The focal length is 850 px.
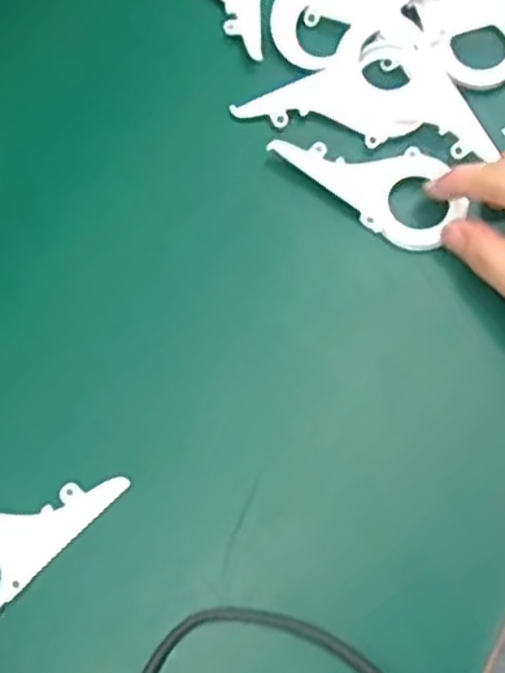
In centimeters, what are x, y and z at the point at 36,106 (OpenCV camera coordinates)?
(-10.5, -11.1, 42.2)

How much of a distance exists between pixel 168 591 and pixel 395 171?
215 mm

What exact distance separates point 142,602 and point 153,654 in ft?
0.069

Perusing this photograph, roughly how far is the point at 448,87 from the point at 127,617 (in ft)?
0.915

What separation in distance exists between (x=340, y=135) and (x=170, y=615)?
23.3cm

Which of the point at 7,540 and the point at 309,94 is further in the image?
the point at 309,94

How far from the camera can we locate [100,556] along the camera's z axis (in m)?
0.346

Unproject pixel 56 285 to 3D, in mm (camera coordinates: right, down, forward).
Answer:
(-89, -23, 391)

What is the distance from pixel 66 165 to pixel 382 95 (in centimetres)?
15.4

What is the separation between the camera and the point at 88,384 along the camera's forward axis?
37.2cm

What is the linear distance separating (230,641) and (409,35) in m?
0.293

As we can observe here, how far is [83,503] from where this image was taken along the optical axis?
0.351 meters

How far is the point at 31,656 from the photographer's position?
0.331 meters

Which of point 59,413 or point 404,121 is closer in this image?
point 59,413

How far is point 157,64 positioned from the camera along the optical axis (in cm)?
42.4

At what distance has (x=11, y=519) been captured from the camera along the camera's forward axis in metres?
0.350

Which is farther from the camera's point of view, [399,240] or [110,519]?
[399,240]

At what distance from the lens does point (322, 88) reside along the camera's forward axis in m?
0.414

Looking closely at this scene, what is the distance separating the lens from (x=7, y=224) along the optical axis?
15.89 inches

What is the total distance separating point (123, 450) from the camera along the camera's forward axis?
1.181 ft

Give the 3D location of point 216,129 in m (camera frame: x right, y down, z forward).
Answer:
(-0.017, -0.099, 0.412)
